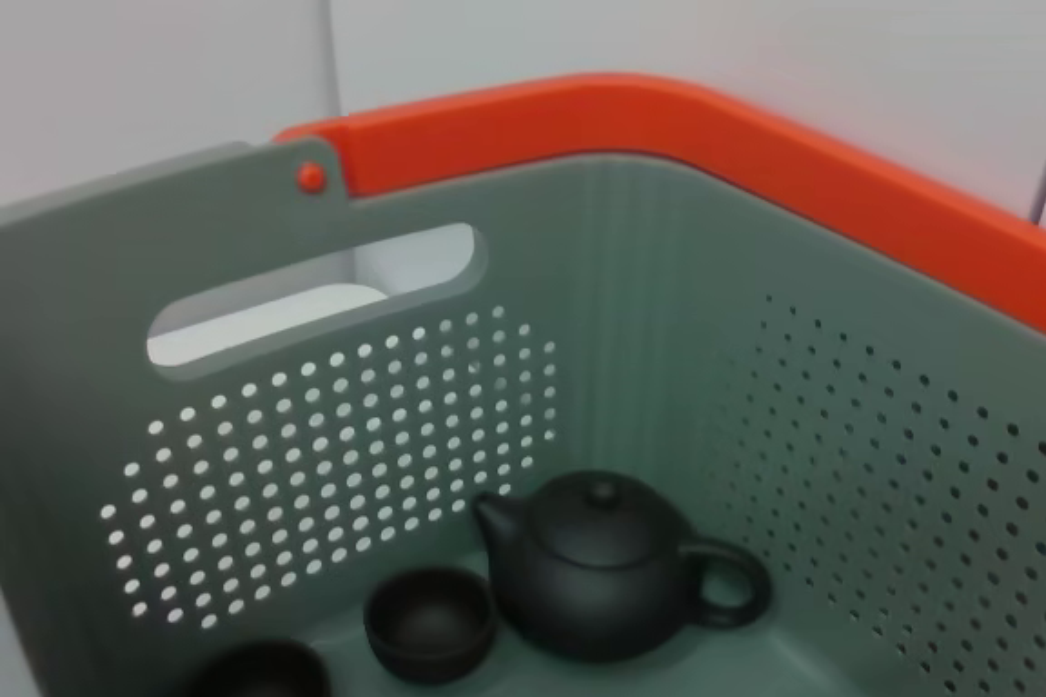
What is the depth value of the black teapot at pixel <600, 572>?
40.0 centimetres
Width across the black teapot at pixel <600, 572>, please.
8.6 centimetres
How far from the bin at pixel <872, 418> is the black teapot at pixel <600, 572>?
11.3 centimetres
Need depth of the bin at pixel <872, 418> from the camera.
35.6 centimetres
